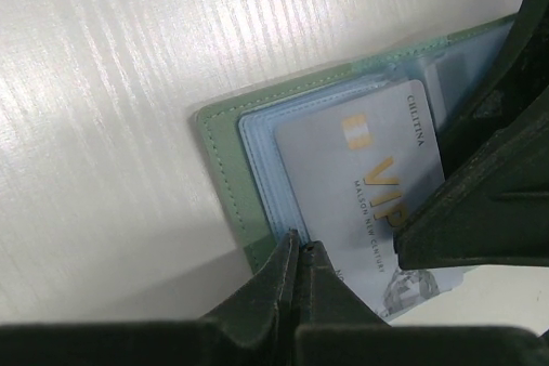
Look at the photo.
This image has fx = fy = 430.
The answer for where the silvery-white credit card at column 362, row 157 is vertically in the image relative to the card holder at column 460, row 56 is down.
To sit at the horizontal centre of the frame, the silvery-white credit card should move left.
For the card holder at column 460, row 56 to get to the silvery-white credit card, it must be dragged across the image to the left.
